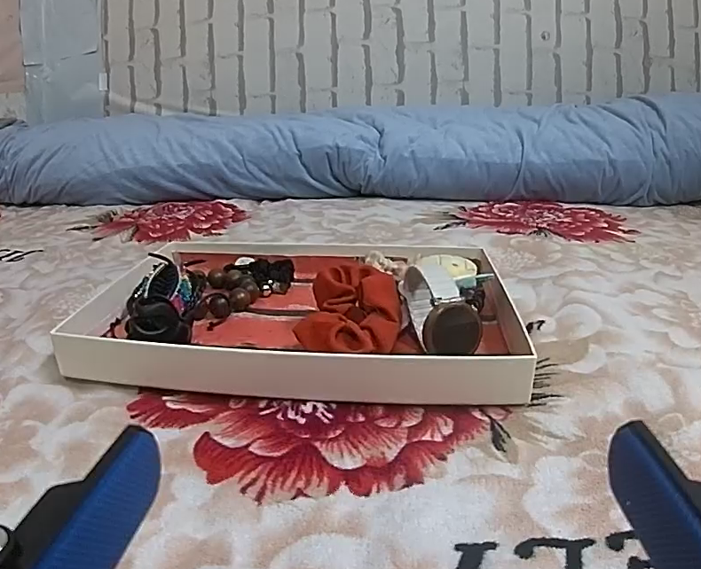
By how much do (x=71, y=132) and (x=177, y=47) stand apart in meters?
0.428

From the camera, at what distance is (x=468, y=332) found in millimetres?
367

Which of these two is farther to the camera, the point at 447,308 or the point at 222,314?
the point at 222,314

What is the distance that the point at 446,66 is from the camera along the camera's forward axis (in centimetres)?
125.2

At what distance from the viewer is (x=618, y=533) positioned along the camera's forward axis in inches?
8.36

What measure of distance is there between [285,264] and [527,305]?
23.6cm

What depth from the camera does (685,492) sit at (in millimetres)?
71

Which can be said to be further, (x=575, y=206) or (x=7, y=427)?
(x=575, y=206)

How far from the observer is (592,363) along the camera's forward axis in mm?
363

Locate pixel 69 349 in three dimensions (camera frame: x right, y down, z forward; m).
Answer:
(-0.197, 0.047, 0.347)

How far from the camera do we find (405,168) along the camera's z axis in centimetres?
90.9

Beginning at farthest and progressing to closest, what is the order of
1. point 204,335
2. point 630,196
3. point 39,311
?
point 630,196 → point 39,311 → point 204,335

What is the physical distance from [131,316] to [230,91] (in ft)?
3.620

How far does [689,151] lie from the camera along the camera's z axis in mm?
811

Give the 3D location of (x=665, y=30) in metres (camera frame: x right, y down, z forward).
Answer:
(0.811, -0.658, 1.138)

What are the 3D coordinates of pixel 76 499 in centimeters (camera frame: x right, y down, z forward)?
(-4.5, 3.6, 7.7)

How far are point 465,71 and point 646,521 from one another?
52.02 inches

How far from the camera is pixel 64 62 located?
1322 millimetres

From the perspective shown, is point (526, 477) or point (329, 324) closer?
point (526, 477)

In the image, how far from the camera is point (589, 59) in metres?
1.198

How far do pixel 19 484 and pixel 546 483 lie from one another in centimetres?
28.3

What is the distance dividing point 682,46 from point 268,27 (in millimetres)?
1088

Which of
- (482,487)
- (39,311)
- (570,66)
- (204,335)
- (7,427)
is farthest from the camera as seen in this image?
(570,66)
